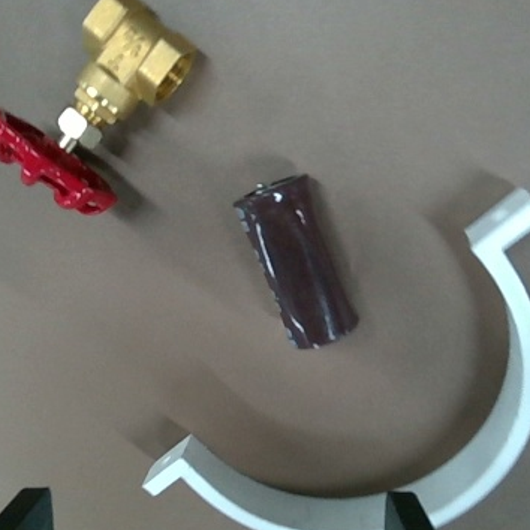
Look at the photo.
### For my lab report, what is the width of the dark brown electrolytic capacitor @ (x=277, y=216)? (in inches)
around 1.0in

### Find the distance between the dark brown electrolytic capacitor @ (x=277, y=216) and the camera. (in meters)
around 0.215m

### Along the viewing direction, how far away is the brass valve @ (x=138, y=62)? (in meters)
around 0.201m

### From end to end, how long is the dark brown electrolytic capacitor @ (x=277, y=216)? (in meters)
around 0.063m

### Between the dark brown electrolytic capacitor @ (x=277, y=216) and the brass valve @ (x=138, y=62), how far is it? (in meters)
around 0.072m

